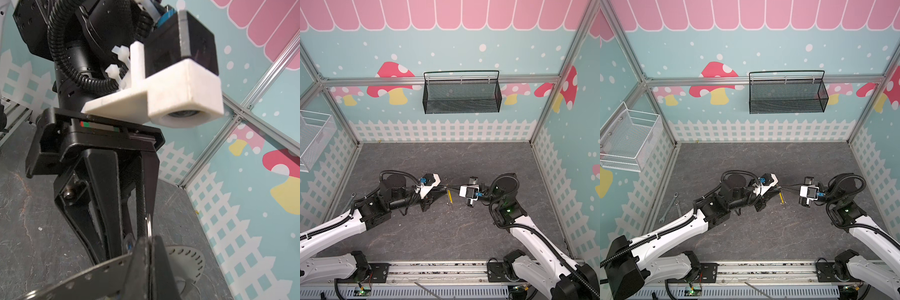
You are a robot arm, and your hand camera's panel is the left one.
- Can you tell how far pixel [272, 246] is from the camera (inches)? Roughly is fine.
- 23 in
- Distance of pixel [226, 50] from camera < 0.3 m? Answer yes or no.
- no
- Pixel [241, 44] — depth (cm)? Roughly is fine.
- 71 cm
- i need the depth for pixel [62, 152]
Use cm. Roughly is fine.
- 13 cm
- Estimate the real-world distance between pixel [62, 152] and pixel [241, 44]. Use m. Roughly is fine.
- 0.80 m
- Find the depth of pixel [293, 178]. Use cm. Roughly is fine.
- 60 cm
